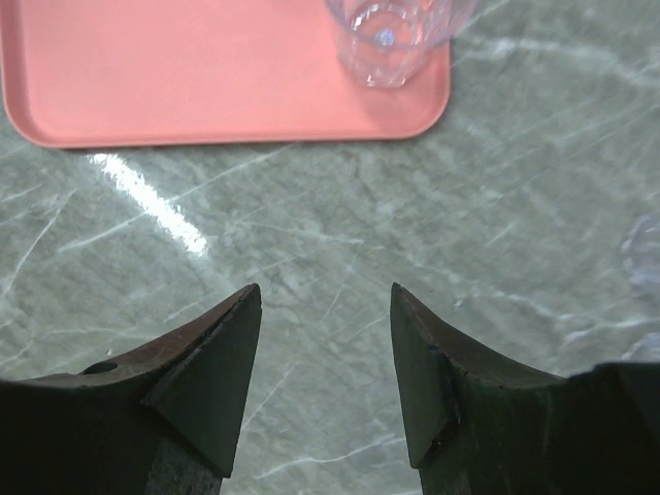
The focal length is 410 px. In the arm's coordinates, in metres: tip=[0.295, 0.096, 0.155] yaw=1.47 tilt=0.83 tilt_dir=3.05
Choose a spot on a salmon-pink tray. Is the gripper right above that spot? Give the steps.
Salmon-pink tray: pixel (101, 72)
Going straight down, the gripper lands at: (335, 261)
Error right in the image ≈ -0.166 m
Error up in the image ≈ 0.135 m
Image right, in the arm's axes = (cos(yaw), sin(yaw)) = (cos(1.47), sin(1.47)) = (0.101, 0.995)
Image up, in the arm's axes = (-sin(yaw), cos(yaw)) = (-0.995, 0.101)
Move = error right × image right + error up × image up = -0.166 × (0.101, 0.995) + 0.135 × (-0.995, 0.101) = (-0.151, -0.152) m
New position = tip + move = (0.295, 0.096) + (-0.151, -0.152) = (0.144, -0.056) m
Length of the move = √((-0.151)² + (-0.152)²) = 0.214 m
Lined up (within 0.02 m)? 0.214 ≥ 0.02, so no
